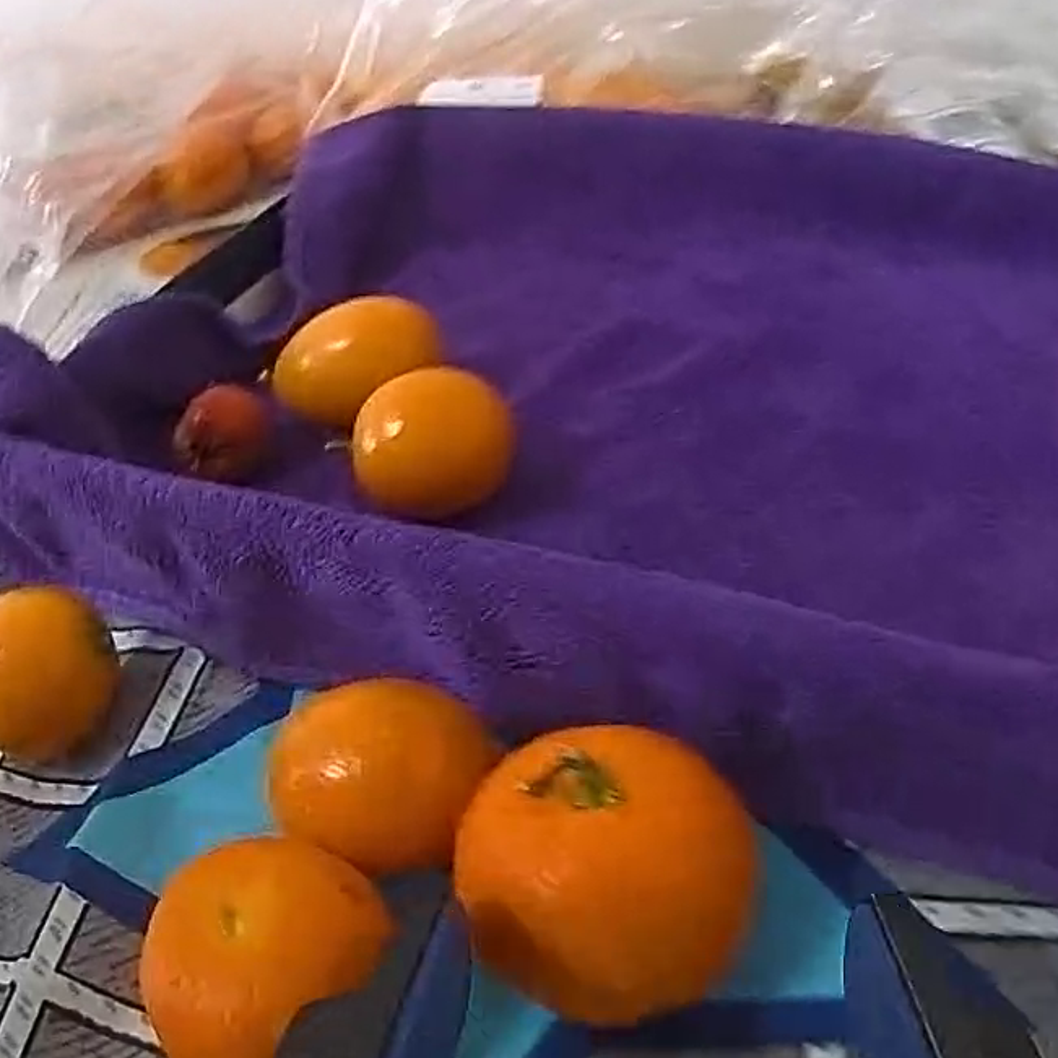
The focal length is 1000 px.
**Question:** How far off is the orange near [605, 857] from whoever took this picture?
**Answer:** 122mm

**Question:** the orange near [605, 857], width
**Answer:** 40mm

